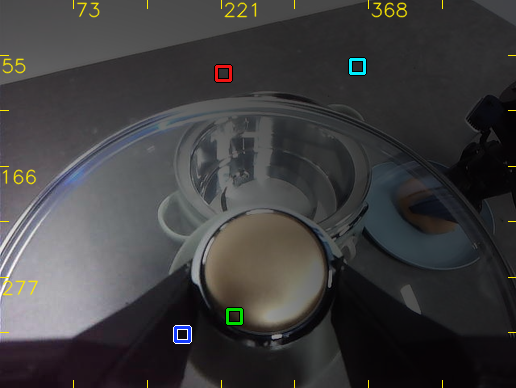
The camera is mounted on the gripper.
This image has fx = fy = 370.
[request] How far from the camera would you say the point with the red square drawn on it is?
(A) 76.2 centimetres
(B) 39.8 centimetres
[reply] (A) 76.2 centimetres
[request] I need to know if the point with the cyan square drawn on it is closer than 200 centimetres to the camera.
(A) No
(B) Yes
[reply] (B) Yes
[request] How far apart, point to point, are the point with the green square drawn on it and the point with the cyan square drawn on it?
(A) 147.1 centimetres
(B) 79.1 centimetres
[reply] (B) 79.1 centimetres
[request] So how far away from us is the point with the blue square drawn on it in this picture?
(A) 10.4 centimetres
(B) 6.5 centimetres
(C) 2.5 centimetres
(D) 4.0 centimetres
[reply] (A) 10.4 centimetres
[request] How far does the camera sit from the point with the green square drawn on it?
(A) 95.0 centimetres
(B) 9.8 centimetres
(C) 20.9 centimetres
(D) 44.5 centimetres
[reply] (B) 9.8 centimetres
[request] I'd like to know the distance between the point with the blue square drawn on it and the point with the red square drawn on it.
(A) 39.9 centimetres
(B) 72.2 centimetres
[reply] (B) 72.2 centimetres
